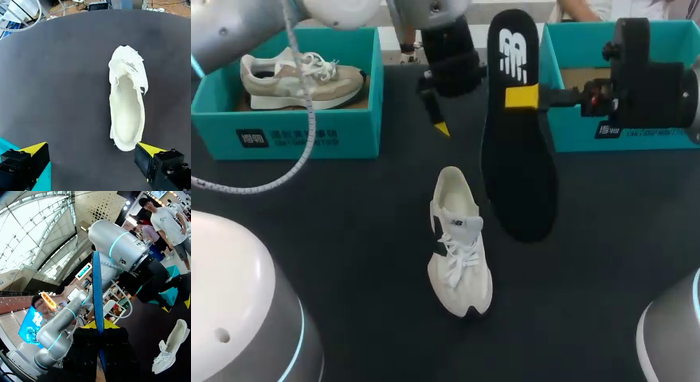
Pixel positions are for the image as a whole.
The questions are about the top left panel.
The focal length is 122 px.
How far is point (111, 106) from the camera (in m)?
0.264
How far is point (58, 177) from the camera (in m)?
0.371
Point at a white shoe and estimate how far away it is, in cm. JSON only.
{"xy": [128, 102], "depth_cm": 27.0}
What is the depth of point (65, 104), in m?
0.404
